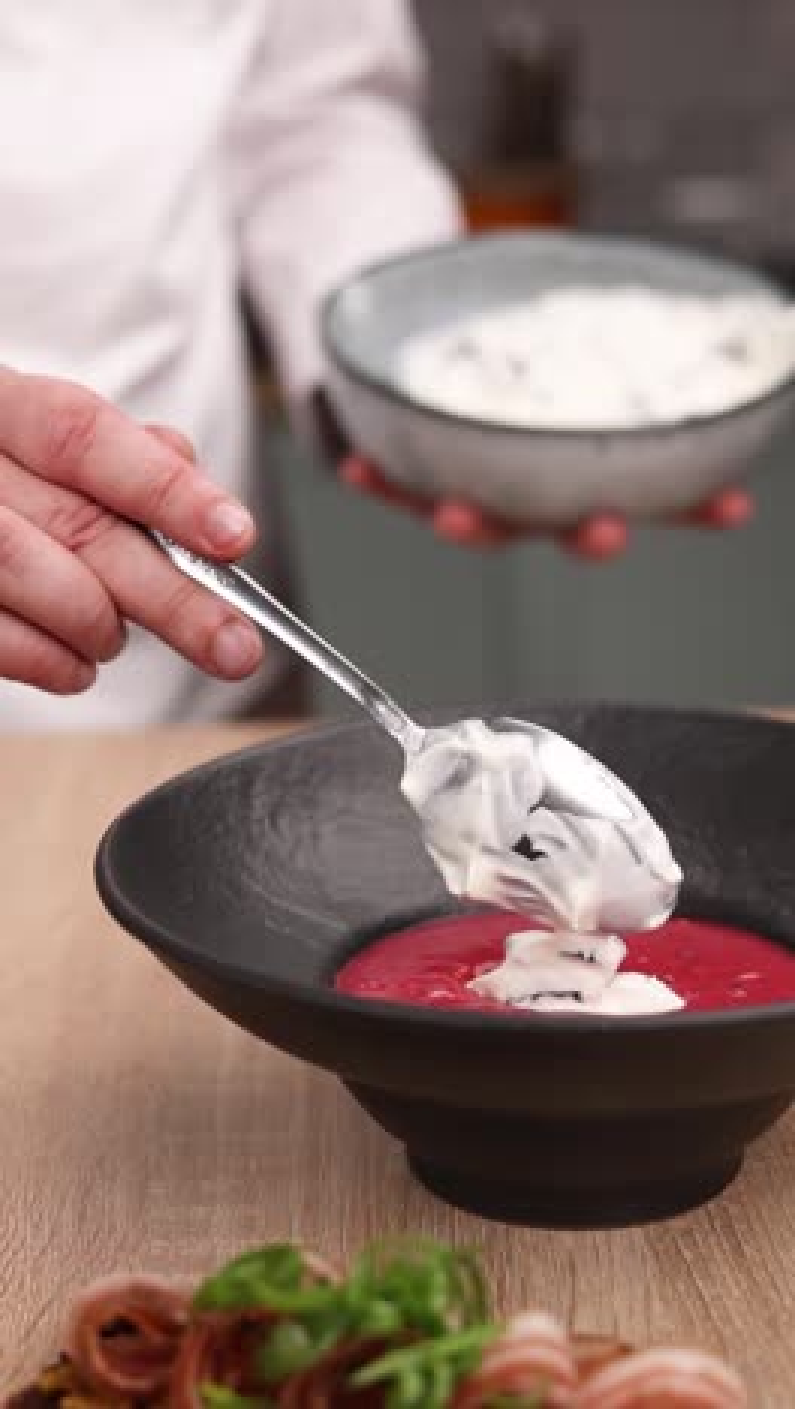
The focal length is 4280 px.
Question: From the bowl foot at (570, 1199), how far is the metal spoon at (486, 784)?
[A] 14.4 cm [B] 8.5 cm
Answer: B

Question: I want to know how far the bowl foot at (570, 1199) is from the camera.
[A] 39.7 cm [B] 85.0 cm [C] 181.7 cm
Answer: B

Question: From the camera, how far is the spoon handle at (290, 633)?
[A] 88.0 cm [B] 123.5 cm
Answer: A

